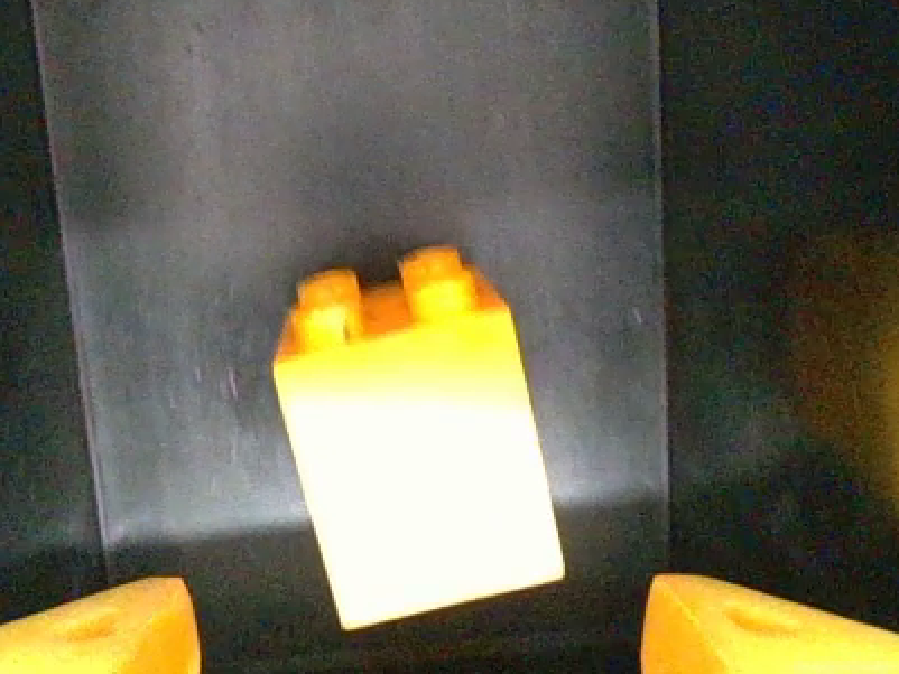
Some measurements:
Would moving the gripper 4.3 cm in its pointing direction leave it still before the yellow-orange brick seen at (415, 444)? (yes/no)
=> no
